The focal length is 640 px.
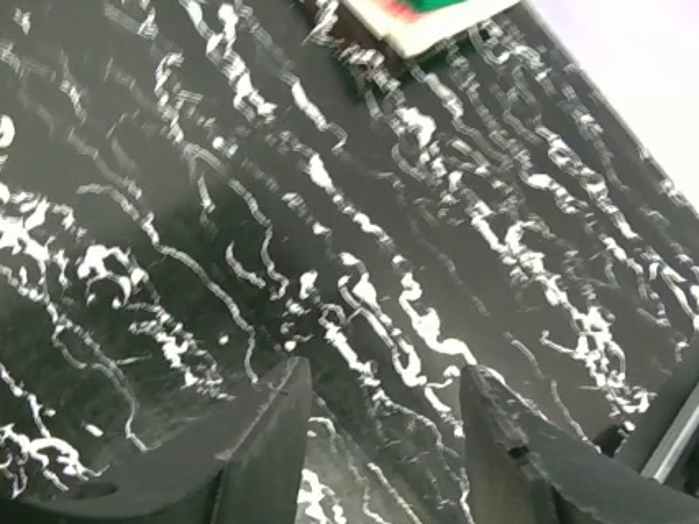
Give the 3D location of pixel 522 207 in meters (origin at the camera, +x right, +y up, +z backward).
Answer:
(0.170, 0.053, -0.622)

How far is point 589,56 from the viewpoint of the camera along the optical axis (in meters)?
0.761

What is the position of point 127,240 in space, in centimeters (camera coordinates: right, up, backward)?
(-15.6, 1.4, -46.2)

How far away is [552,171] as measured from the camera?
0.658 m

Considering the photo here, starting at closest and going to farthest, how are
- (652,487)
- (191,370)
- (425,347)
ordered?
(652,487) → (191,370) → (425,347)

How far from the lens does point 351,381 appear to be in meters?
0.483

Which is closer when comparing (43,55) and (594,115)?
(43,55)

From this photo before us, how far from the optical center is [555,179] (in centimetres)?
65.5

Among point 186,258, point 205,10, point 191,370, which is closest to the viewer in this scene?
point 191,370

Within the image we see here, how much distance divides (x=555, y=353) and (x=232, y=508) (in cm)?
52.3

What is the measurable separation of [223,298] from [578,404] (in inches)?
12.74

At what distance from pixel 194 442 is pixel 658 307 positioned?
64.6 cm

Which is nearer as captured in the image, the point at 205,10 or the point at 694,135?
the point at 205,10

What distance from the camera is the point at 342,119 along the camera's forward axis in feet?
1.900

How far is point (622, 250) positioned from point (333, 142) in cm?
32.5

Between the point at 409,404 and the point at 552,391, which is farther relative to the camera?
the point at 552,391

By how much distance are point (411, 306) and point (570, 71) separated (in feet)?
1.273

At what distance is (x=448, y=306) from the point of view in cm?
54.3

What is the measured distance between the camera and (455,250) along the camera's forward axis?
56.9cm

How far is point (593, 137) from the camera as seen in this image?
2.314 ft

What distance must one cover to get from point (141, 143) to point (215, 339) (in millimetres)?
160

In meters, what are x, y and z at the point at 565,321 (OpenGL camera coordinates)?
(0.203, -0.056, -0.587)

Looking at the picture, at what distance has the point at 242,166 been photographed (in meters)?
0.521
